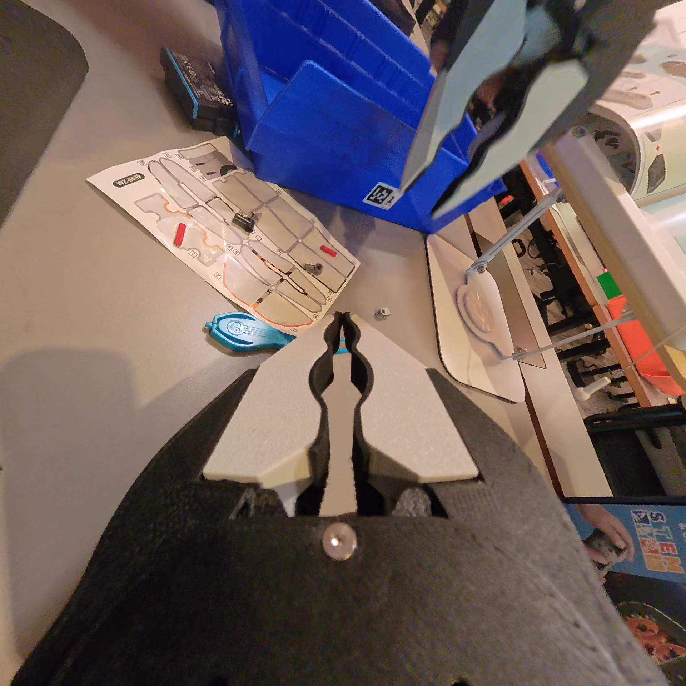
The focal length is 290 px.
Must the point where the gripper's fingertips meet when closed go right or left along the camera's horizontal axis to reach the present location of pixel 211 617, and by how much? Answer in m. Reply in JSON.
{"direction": "left", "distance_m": 0.019}

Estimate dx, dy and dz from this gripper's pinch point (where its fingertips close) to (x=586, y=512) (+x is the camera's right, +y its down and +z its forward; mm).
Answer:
(260, 196, 155)

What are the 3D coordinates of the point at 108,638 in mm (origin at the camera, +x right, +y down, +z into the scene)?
(-32, 40, 39)

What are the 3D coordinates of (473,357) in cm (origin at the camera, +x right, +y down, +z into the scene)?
(15.8, 1.8, 34.8)

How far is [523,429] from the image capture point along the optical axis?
14.05 inches

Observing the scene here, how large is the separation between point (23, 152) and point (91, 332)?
0.105 meters

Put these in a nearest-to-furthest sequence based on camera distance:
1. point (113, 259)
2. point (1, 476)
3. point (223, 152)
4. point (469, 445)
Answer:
point (469, 445)
point (1, 476)
point (113, 259)
point (223, 152)

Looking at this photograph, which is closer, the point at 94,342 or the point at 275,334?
the point at 94,342

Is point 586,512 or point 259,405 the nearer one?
point 259,405

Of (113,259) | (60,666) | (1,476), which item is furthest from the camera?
(113,259)

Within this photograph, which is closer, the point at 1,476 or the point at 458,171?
the point at 1,476

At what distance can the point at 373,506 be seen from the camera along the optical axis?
198 mm

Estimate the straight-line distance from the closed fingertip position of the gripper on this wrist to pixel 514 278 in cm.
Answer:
52.4

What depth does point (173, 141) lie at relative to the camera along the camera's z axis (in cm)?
22.6

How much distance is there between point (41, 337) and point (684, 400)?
1.619m

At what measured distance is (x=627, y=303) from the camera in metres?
0.259

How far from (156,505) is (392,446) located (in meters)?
0.052

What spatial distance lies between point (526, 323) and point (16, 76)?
0.616 metres

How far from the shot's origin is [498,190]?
0.347 m

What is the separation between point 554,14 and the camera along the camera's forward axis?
151mm

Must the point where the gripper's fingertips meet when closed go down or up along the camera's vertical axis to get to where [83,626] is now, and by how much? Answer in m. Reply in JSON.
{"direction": "down", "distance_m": 0.057}

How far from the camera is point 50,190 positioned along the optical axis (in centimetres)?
16.5

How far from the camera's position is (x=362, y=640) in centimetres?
4.0

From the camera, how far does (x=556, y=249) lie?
1.629 m

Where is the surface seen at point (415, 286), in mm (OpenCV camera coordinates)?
(87, -68, 344)

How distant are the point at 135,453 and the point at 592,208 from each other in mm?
385
